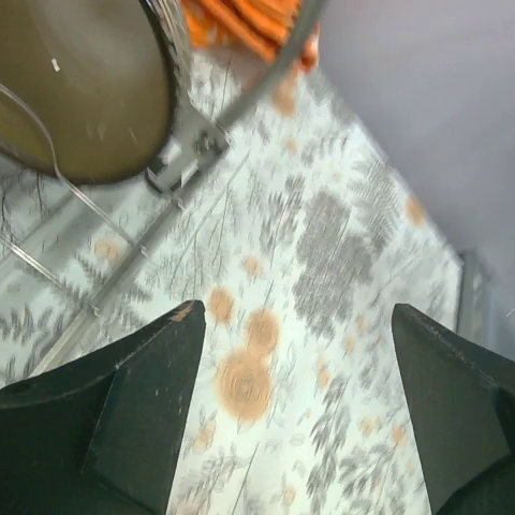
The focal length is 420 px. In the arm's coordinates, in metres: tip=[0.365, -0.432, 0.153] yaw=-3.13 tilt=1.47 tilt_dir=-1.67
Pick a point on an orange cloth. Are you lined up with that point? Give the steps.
Orange cloth: pixel (259, 24)
Where the gripper would land if lowered vertically: (130, 380)
Gap right in the image: about 0.014 m
Gap up in the image: about 0.283 m
Image right, in the arm's axes = (cos(yaw), sin(yaw)) = (cos(-3.13), sin(-3.13)) = (-1.000, -0.012)
Image up, in the arm's axes = (-sin(yaw), cos(yaw)) = (0.012, -1.000)
Move = gap right * image right + gap up * image up = 0.014 * (-1.000, -0.012) + 0.283 * (0.012, -1.000) = (-0.011, -0.283) m
New position = tip + move = (0.365, -0.432) + (-0.011, -0.283) = (0.354, -0.715) m
Distance to move = sqrt((-0.011)^2 + (-0.283)^2) = 0.283 m
Lined up (within 0.02 m)? 0.283 >= 0.02, so no
